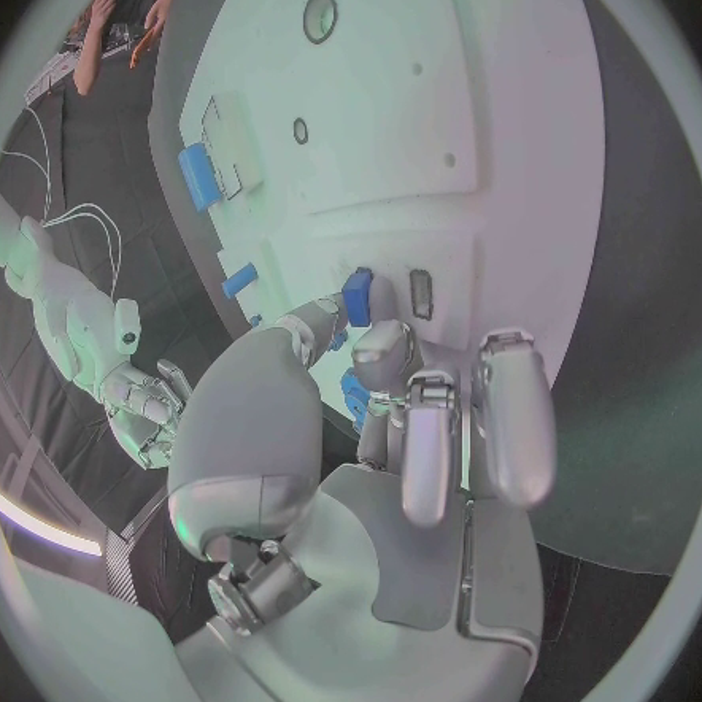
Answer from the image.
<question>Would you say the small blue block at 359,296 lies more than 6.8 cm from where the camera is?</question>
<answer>yes</answer>
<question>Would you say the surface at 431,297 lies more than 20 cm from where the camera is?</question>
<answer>no</answer>
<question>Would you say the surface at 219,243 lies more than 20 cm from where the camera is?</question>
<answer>yes</answer>
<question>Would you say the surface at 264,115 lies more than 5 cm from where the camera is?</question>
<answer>yes</answer>
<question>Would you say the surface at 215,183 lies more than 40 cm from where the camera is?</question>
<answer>no</answer>
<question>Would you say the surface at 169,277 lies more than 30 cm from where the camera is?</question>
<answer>yes</answer>
